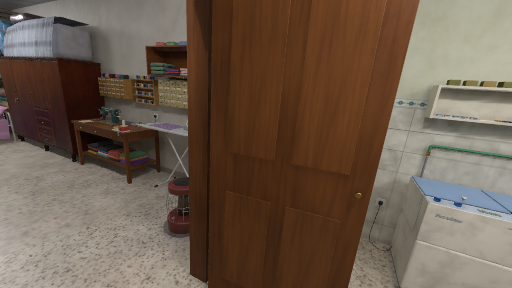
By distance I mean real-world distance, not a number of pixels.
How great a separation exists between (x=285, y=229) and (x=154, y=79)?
2.96 metres

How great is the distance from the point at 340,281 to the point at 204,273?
978 millimetres

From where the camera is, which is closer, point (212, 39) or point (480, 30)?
point (212, 39)

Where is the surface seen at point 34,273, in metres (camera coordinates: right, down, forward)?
(-1.670, 0.976, 1.514)

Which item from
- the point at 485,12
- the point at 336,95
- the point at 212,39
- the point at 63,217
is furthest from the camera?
the point at 63,217

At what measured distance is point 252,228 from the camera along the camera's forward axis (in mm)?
1213

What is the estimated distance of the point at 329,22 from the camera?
0.84m

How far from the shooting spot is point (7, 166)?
3.17 meters

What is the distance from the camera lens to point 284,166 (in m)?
1.06

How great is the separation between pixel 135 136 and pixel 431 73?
3.45 m

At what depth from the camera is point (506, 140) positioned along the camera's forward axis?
1566 mm

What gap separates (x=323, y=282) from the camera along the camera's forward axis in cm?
112.4

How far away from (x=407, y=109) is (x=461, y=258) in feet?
3.84

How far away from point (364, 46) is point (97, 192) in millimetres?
3283

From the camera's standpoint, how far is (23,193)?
249.7 cm

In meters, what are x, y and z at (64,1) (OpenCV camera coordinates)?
(-3.451, -2.568, 3.621)

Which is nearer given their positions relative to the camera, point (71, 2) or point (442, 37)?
point (442, 37)

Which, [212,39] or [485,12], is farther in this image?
[485,12]

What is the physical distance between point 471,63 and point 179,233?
290.6cm

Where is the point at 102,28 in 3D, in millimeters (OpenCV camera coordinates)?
(-2544, -1914, 3330)

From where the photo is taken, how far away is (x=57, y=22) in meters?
3.40

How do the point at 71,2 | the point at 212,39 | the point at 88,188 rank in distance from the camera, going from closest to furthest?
the point at 212,39
the point at 88,188
the point at 71,2

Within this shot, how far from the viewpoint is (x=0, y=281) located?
1438 millimetres
